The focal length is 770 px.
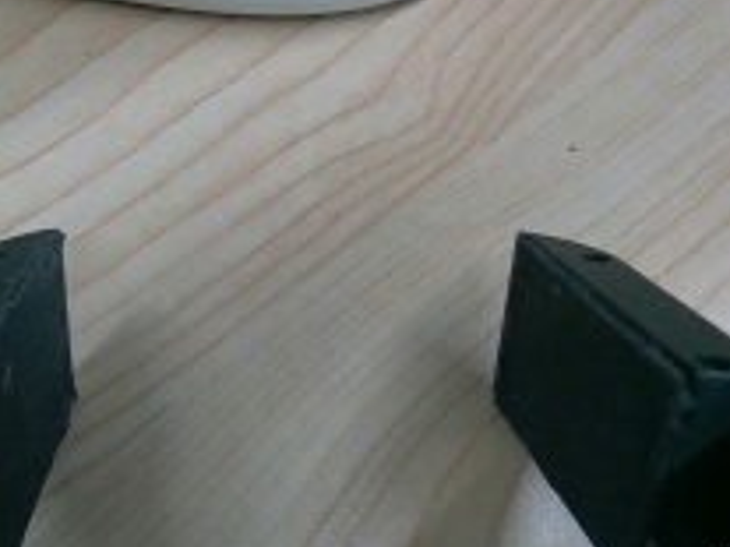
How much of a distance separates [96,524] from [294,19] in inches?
3.72

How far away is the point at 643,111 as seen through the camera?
14.3 cm

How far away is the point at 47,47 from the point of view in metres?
0.13

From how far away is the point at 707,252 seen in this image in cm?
13.0

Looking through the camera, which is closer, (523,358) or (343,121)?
(523,358)

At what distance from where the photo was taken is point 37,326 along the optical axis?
3.18 inches

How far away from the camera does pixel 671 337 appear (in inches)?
2.91

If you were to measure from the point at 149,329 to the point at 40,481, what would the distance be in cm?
3.1

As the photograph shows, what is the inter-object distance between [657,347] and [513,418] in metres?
0.04

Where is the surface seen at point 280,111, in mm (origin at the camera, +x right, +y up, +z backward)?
(-15, 27, -131)

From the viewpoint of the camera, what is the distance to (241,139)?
12.7 centimetres

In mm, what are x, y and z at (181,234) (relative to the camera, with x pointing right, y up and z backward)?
(-29, 6, -116)

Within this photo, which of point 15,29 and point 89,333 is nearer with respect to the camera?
point 89,333

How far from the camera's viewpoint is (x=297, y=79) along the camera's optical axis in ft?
0.44

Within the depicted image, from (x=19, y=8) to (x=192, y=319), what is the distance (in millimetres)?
70

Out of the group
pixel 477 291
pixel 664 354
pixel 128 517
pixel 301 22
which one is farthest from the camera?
pixel 301 22

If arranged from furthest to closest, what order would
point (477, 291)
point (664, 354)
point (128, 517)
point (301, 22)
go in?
point (301, 22), point (477, 291), point (128, 517), point (664, 354)

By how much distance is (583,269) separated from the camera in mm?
87

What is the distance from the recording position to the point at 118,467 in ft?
0.32

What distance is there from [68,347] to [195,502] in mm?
27

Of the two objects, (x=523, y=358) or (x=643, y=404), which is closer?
(x=643, y=404)

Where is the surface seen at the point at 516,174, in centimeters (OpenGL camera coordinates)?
(2.4, 1.6, -13.2)
